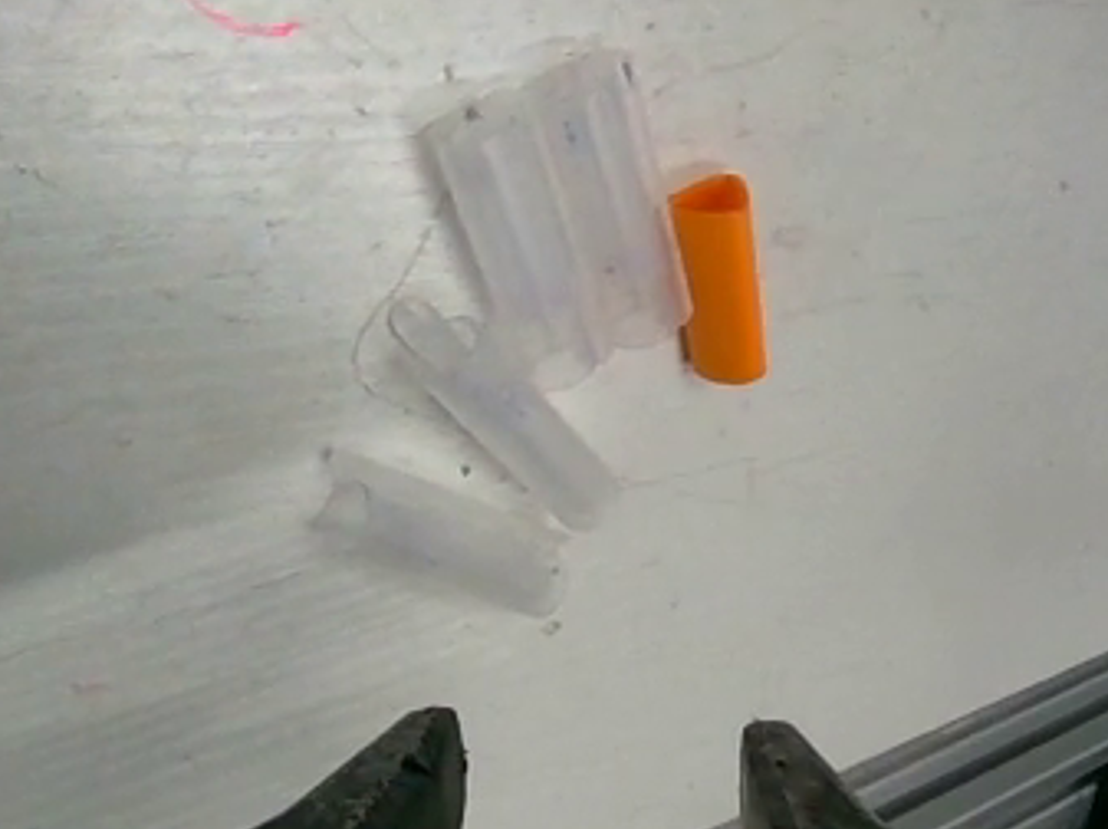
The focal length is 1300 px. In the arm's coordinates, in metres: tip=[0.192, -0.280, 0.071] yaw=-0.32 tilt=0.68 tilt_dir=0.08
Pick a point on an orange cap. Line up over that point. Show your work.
Orange cap: at (715, 218)
Going straight down, the gripper lands at: (364, 520)
Gap right in the picture ≈ 0.054 m
Gap up in the picture ≈ 0.036 m
Picture right, in the arm's axes = (cos(yaw), sin(yaw)) = (cos(-0.32), sin(-0.32)) = (0.949, -0.315)
Picture up, in the arm's axes = (-sin(yaw), cos(yaw)) = (0.315, 0.949)
Move = gap right × picture right + gap up × picture up = 0.054 × (0.949, -0.315) + 0.036 × (0.315, 0.949) = (0.063, 0.017) m
Target = tip + move = (0.192, -0.280) + (0.063, 0.017) = (0.255, -0.263) m
Distance to move = √(0.063² + 0.017²) = 0.065 m
Lined up to begin with (within 0.02 m)? 0.065 ≥ 0.02, so no
